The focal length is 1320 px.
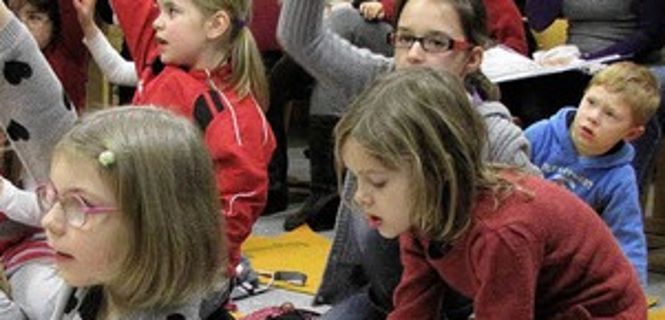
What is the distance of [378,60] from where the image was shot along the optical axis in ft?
10.5

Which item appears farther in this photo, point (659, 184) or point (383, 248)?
point (659, 184)

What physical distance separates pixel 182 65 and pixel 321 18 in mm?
355

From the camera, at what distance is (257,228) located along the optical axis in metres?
4.65

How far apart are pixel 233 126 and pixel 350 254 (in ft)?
1.35

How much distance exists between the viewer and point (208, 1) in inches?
121

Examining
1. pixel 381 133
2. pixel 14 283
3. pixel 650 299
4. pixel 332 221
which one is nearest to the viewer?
pixel 381 133

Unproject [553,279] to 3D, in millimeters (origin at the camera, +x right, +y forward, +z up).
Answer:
(367, 2203, -199)

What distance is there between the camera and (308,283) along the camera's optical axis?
3808 mm

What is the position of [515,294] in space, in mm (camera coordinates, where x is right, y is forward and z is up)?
(288, 2081, -212)

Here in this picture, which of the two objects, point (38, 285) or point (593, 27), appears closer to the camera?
point (38, 285)

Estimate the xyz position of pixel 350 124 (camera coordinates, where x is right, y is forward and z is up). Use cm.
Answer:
(3, 207, 6)

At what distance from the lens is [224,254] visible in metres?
1.67

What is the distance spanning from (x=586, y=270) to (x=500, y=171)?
0.22 m

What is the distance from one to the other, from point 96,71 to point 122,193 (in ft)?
13.8

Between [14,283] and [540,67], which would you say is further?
[540,67]

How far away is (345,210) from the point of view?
9.52 feet

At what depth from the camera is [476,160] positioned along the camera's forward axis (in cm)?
212

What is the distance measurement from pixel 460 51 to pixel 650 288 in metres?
1.61

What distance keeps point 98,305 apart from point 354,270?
1.37m

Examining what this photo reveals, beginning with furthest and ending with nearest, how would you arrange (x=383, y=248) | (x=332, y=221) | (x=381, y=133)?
(x=332, y=221)
(x=383, y=248)
(x=381, y=133)

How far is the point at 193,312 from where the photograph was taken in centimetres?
161

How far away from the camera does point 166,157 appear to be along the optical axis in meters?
1.59
